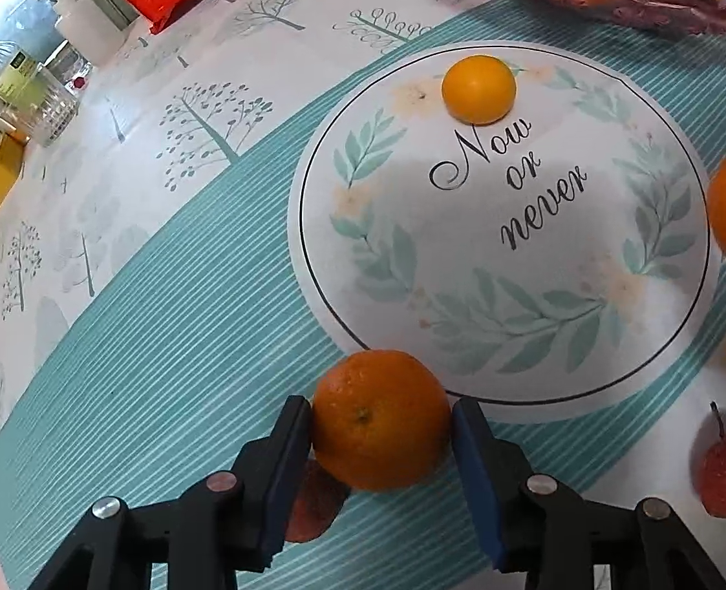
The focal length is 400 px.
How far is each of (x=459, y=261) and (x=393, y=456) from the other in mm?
81

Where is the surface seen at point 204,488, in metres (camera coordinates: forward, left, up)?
(0.074, 0.035, -0.042)

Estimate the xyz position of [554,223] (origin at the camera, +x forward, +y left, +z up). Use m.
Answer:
(0.146, -0.077, 0.029)

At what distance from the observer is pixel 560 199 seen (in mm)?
149

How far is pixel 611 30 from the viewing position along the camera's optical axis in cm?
17.4

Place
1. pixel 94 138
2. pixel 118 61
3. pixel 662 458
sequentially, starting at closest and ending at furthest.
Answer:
pixel 662 458 < pixel 94 138 < pixel 118 61

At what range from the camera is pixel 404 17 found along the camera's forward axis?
22.2 cm

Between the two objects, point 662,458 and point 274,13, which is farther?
point 274,13

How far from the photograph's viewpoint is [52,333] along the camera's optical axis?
22.2 cm

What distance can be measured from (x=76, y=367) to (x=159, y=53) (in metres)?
0.325

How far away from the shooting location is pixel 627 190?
0.462 feet

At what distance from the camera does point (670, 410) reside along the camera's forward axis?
0.109 meters

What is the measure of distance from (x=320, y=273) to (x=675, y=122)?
0.197 meters

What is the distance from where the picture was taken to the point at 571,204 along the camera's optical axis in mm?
147

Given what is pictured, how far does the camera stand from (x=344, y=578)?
0.123m

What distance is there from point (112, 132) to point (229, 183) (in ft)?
0.639

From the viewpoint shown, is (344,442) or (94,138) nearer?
(344,442)

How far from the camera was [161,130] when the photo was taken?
25.5cm

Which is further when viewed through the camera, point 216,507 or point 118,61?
point 118,61

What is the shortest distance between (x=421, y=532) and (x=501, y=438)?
44 millimetres

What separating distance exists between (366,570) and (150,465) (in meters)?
0.115

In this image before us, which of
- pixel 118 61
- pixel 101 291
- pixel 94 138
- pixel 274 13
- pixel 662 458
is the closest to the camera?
pixel 662 458

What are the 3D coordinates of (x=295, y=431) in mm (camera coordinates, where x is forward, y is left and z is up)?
(99, 18, -35)
